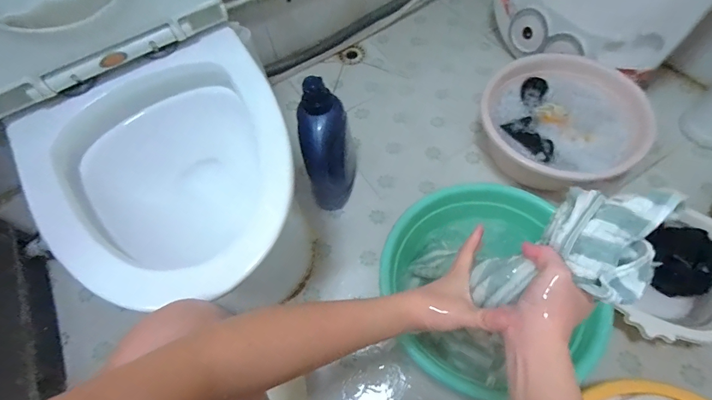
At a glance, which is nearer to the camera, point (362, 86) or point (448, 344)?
point (448, 344)

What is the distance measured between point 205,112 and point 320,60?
56.9cm

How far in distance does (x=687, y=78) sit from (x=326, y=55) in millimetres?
976

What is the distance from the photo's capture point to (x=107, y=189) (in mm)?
592

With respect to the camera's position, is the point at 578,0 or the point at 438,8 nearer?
the point at 578,0

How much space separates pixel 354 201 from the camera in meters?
0.886

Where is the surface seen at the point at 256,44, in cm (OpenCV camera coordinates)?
(-28.5, -44.7, 102.9)

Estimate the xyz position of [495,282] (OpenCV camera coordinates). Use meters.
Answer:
(0.146, 0.086, 0.374)

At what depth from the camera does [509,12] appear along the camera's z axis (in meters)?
0.994

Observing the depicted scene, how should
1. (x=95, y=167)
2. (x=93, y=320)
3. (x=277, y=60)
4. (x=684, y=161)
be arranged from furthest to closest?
(x=277, y=60) > (x=684, y=161) > (x=93, y=320) > (x=95, y=167)

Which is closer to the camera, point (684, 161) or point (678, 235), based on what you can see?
point (678, 235)

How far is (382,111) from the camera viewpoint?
1.016m

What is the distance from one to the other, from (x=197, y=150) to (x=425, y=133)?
576 millimetres

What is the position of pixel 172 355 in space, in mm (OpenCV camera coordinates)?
(-141, 120, 275)

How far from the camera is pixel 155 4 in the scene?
1.884 feet

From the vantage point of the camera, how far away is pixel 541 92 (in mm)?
881

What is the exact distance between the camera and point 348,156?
83.2 cm

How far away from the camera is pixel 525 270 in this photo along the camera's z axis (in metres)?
0.356

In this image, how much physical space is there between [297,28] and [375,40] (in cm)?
25.3

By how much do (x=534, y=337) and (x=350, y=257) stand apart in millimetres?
538

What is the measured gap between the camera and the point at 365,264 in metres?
0.819

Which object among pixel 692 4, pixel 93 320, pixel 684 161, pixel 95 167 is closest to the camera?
pixel 95 167

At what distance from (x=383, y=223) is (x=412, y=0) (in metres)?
0.809
